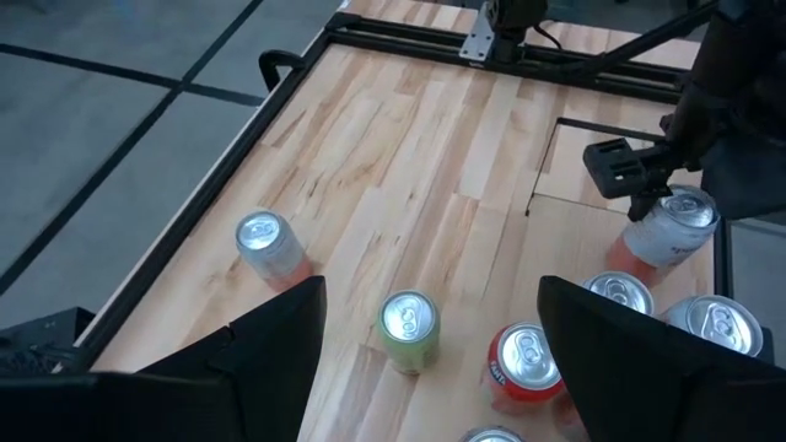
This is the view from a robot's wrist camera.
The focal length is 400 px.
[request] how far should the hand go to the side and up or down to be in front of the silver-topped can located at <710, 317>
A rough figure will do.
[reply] right: 253 millimeters, down: 130 millimeters
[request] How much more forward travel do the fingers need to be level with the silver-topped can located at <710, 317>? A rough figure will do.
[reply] approx. 188 millimeters
